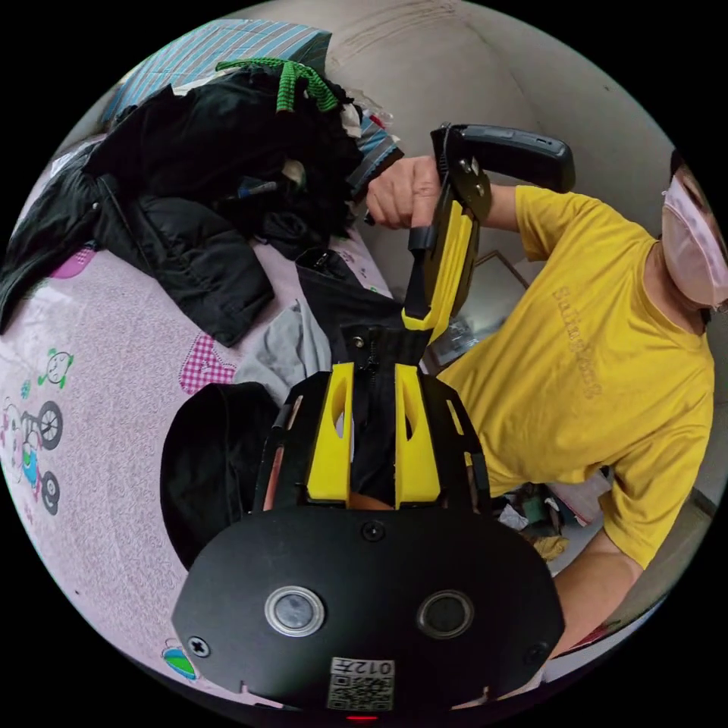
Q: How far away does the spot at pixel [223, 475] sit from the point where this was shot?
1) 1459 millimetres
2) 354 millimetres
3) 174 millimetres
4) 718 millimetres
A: 3) 174 millimetres
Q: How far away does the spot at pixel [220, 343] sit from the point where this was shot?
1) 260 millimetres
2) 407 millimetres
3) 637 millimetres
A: 1) 260 millimetres
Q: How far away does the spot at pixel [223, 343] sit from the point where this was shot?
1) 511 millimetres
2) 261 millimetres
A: 2) 261 millimetres
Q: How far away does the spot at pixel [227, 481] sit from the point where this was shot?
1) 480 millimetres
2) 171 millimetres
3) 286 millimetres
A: 2) 171 millimetres
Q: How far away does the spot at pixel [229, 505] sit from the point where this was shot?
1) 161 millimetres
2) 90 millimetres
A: 1) 161 millimetres
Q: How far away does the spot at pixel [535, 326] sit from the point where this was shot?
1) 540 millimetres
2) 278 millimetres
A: 2) 278 millimetres
